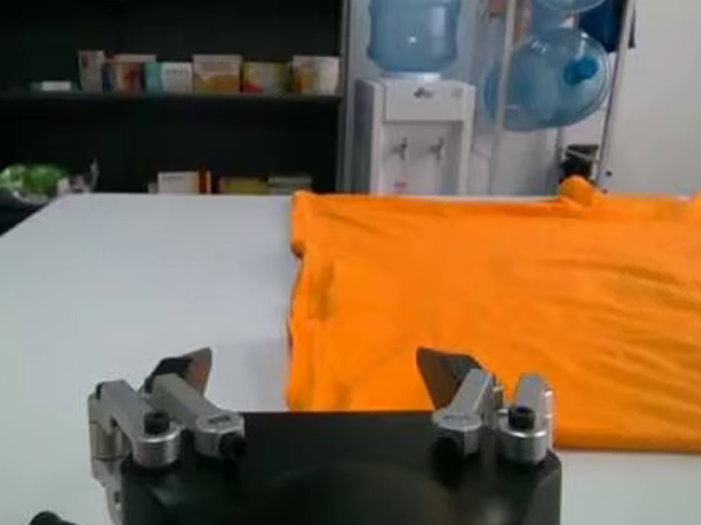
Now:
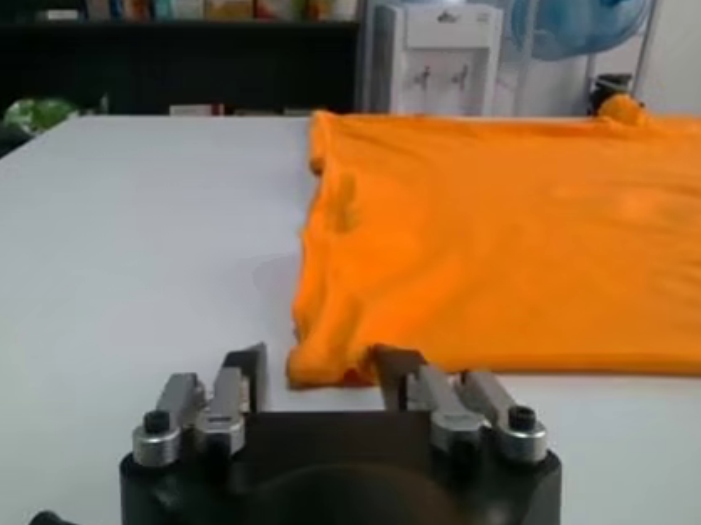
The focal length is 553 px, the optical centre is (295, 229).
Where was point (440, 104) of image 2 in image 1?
[418, 174]
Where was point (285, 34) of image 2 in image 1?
[270, 106]
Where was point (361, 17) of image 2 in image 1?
[342, 91]
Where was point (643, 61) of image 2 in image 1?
[607, 135]
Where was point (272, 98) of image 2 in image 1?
[257, 165]
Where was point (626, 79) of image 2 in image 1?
[593, 150]
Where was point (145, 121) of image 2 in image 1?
[134, 199]
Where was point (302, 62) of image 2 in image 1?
[287, 132]
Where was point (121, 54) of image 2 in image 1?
[112, 123]
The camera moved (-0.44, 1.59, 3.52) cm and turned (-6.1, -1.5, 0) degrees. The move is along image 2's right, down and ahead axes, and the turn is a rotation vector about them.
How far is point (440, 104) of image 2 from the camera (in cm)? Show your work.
In image 1: (418, 174)
Lens distortion: small
Without the rotation = (418, 174) rotated by (6.1, 1.5, 0) degrees = (435, 113)
Shift in y = 113 - 104 = 9 px, too small to triangulate
Estimated depth ≈ 157.8 cm
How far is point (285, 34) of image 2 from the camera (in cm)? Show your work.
In image 1: (270, 106)
Lens distortion: small
Without the rotation = (270, 106) rotated by (6.1, 1.5, 0) degrees = (284, 43)
Shift in y = 43 - 34 = 9 px, too small to triangulate
Estimated depth ≈ 177.6 cm
